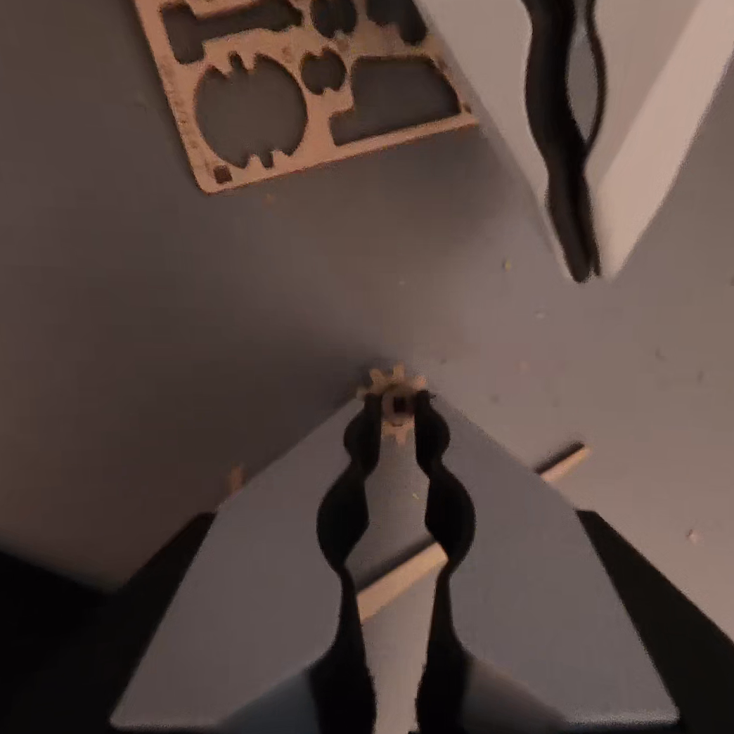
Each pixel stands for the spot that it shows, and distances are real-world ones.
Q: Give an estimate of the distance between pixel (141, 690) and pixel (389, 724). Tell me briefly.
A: About 5.1 in apart.
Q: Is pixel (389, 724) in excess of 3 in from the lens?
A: yes
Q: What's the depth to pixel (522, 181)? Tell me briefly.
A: It's roughly 4.8 in from the lens.
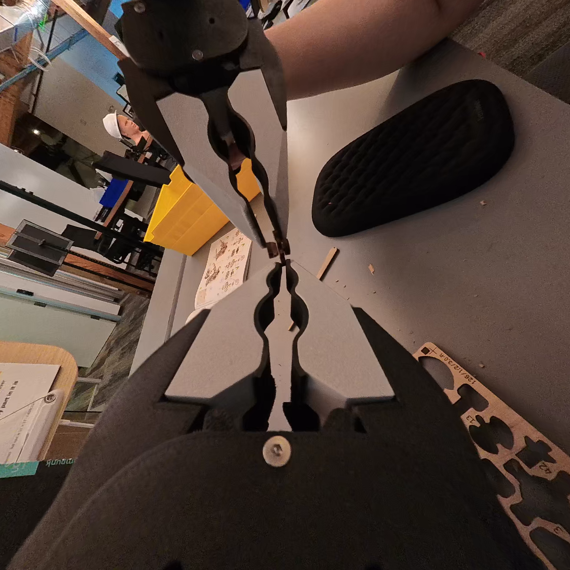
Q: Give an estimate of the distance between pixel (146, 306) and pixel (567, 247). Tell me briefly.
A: About 139.7 in apart.
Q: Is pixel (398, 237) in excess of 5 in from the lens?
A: yes
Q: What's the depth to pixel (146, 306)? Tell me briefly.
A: It's roughly 121.5 in from the lens.
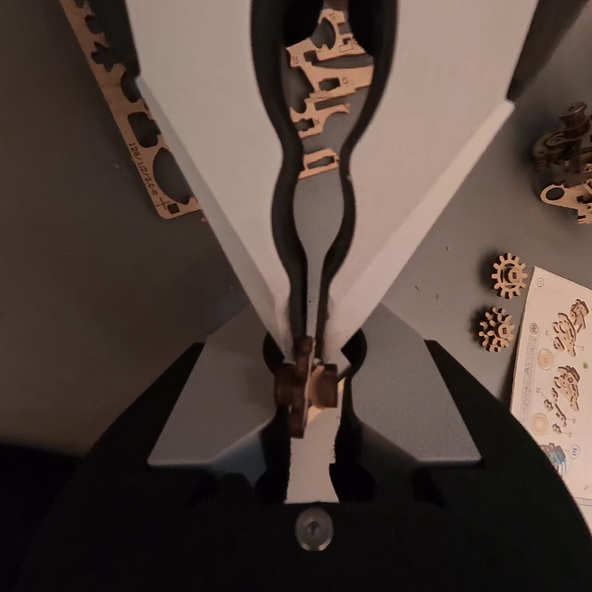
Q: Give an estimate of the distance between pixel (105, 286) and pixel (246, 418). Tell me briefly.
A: About 4.6 in apart.
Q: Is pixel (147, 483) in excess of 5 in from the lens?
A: no
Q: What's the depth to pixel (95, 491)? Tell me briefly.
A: It's roughly 2.4 in from the lens.
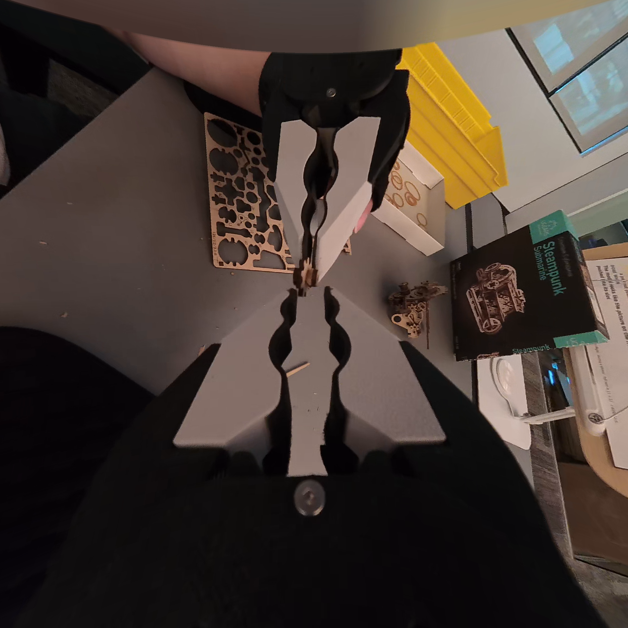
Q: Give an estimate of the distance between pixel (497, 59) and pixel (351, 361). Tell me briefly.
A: About 122.5 in apart.
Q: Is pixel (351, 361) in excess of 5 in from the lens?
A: no
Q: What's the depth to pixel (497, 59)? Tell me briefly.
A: It's roughly 80.1 in from the lens.
